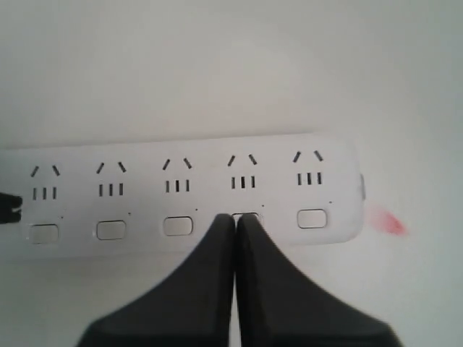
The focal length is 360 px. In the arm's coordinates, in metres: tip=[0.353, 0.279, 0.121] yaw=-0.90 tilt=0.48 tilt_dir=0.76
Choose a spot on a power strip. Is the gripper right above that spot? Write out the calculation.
Power strip: pixel (113, 199)
Spot straight below the gripper: (237, 229)
Error right in the image: about -0.079 m
Error up in the image: about 0.019 m
Image right, in the arm's axes = (cos(yaw), sin(yaw)) = (cos(-0.90), sin(-0.90)) = (0.622, -0.783)
Image up, in the arm's axes = (-sin(yaw), cos(yaw)) = (0.783, 0.622)
Move = error right * image right + error up * image up = -0.079 * (0.622, -0.783) + 0.019 * (0.783, 0.622) = (-0.034, 0.074) m
Target = tip + move = (0.353, 0.279) + (-0.034, 0.074) = (0.319, 0.353) m
Length of the move = sqrt((-0.034)^2 + 0.074^2) = 0.081 m
Lined up (within 0.02 m)? 0.081 >= 0.02, so no
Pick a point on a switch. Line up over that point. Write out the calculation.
Switch: pixel (309, 218)
Spot straight below the gripper: (237, 229)
Error right in the image: about 0.045 m
Error up in the image: about 0.010 m
Image right, in the arm's axes = (cos(yaw), sin(yaw)) = (cos(-0.90), sin(-0.90)) = (0.622, -0.783)
Image up, in the arm's axes = (-sin(yaw), cos(yaw)) = (0.783, 0.622)
Move = error right * image right + error up * image up = 0.045 * (0.622, -0.783) + 0.010 * (0.783, 0.622) = (0.036, -0.029) m
Target = tip + move = (0.353, 0.279) + (0.036, -0.029) = (0.389, 0.250) m
Length of the move = sqrt(0.036^2 + (-0.029)^2) = 0.046 m
Already lined up (within 0.02 m)? 0.046 >= 0.02, so no
